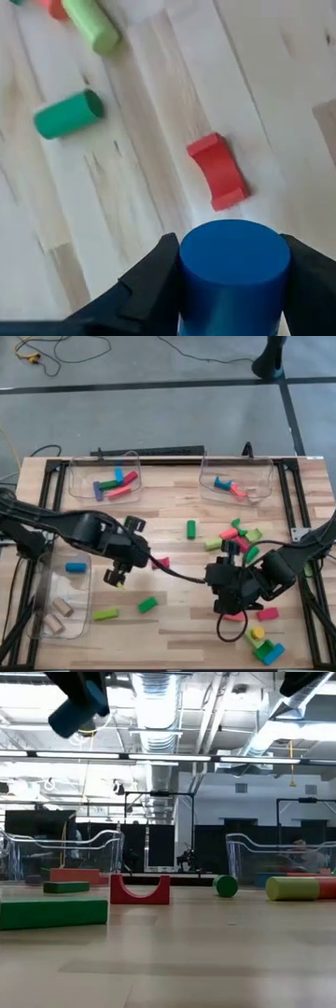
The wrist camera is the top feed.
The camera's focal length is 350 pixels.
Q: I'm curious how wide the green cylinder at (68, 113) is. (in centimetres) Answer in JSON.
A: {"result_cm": 3.0}
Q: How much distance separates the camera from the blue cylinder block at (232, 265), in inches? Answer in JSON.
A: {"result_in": 3.4}
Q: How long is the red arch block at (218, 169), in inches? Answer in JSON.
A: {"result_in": 2.4}
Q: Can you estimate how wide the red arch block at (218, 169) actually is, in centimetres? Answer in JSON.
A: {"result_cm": 3.0}
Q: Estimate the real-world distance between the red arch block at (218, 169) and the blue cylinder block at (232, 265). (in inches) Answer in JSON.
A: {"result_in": 8.6}
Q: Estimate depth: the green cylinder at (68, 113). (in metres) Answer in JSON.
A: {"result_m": 0.324}
